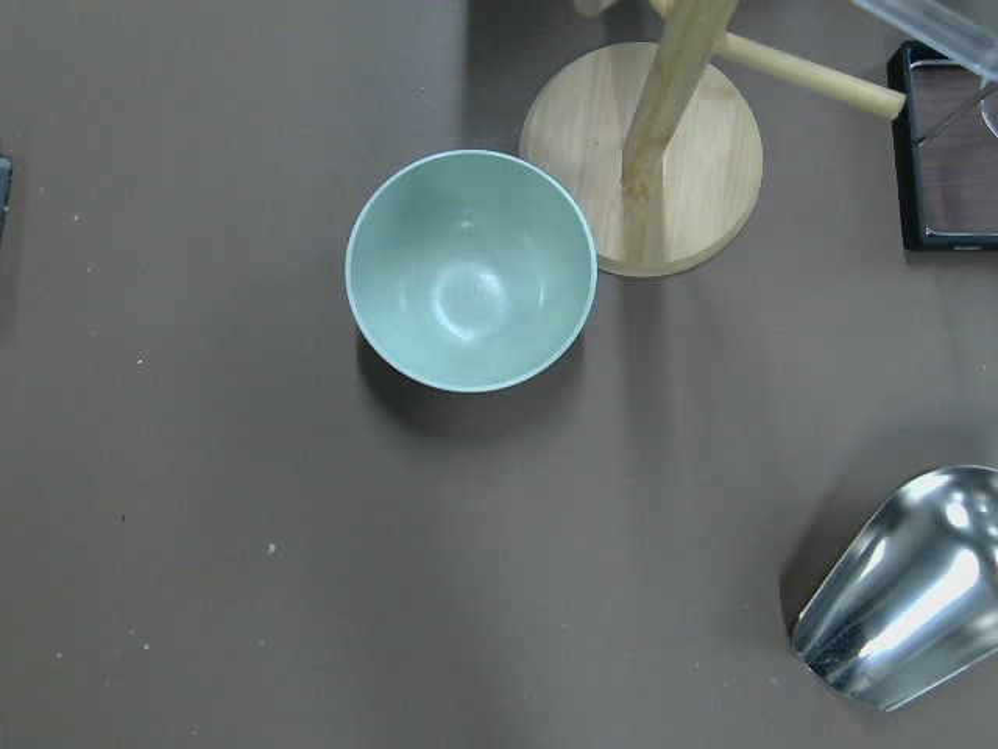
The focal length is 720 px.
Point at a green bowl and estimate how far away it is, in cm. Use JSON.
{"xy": [470, 267], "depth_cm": 43.4}
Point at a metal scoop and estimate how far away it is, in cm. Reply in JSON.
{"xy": [913, 587], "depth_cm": 39.8}
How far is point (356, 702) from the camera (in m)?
0.405
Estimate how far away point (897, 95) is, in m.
0.280
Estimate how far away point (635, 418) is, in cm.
43.0
